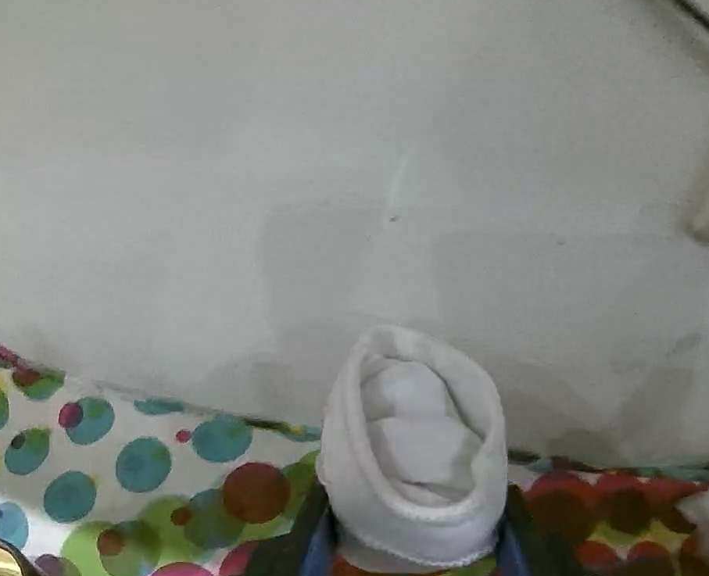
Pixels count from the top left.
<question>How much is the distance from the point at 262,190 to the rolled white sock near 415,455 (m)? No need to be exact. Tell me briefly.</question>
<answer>Close to 0.07m.</answer>
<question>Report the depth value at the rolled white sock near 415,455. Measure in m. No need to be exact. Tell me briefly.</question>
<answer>Roughly 0.10m from the viewpoint.</answer>
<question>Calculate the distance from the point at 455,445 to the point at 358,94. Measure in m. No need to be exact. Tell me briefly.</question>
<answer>About 0.08m.</answer>
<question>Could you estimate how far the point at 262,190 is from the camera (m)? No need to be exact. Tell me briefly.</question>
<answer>Approximately 0.12m.</answer>
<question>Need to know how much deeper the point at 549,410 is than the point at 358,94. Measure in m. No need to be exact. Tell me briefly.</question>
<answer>Close to 0.05m.</answer>
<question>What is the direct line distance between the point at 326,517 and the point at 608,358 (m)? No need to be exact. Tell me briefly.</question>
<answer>Somewhere around 0.09m.</answer>
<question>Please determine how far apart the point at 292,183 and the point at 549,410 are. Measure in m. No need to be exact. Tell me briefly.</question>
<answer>About 0.11m, straight-line.</answer>
